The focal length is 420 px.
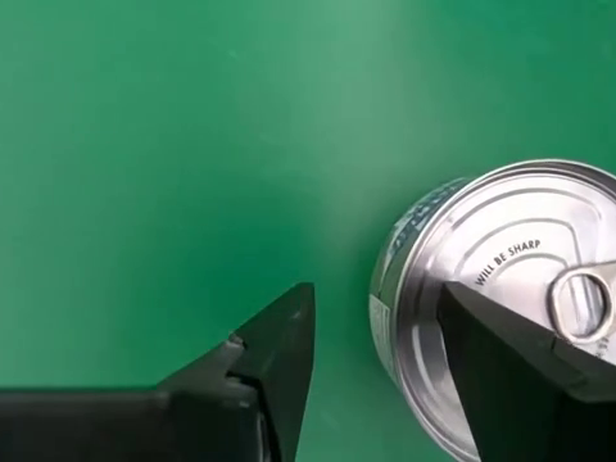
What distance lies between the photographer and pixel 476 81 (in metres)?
0.135

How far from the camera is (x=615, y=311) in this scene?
0.346ft

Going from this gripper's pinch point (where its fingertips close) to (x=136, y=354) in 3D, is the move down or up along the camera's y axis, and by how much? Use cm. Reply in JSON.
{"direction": "down", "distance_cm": 1.9}

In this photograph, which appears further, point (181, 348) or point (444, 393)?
point (181, 348)

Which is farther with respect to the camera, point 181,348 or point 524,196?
point 181,348

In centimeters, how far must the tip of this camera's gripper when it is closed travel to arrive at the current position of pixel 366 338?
3.1

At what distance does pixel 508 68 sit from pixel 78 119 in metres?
0.137

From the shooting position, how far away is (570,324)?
0.106m

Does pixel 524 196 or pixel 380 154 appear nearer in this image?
pixel 524 196

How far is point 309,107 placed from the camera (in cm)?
13.1

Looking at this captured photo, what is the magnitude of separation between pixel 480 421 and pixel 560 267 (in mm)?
48

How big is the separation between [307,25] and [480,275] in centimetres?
9.2

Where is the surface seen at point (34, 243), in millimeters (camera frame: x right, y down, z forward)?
(-79, 4, 127)

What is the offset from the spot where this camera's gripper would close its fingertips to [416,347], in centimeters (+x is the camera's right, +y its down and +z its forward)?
(1.0, 1.2, 0.0)

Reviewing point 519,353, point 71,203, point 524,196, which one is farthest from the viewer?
point 71,203

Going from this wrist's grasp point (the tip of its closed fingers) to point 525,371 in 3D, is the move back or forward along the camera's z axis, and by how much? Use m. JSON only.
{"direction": "back", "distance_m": 0.042}

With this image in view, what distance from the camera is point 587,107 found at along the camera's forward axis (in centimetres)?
13.8

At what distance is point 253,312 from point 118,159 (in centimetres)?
6.1

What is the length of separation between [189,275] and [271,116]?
0.180ft

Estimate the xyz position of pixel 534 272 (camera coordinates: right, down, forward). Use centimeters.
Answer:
(6.0, 1.1, 10.7)

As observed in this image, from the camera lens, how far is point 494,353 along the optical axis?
77 mm

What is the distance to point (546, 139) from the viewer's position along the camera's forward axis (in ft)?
0.451

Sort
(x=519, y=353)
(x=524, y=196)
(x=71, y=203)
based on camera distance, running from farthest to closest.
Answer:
(x=71, y=203) > (x=524, y=196) > (x=519, y=353)

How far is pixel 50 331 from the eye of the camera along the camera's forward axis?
0.128 metres

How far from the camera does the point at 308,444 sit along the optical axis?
0.440 ft

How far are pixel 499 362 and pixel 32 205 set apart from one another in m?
0.130

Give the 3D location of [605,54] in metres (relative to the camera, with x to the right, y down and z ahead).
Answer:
(0.104, -0.062, 0.138)
